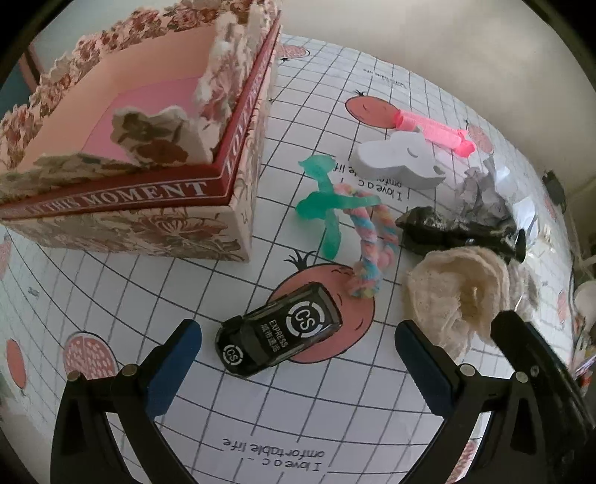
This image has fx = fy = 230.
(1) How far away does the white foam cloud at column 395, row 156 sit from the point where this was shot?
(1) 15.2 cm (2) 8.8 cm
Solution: 1
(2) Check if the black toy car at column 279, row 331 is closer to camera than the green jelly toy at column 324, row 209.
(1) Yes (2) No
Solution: 1
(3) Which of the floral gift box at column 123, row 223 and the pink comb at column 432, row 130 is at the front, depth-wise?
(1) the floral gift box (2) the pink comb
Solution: 1
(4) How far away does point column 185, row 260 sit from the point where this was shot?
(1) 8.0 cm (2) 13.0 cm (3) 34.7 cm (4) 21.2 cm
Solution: 2
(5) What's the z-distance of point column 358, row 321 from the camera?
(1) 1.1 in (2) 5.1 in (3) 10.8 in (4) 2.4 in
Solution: 2
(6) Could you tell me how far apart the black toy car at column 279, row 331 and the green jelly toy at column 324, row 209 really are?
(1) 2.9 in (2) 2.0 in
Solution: 1
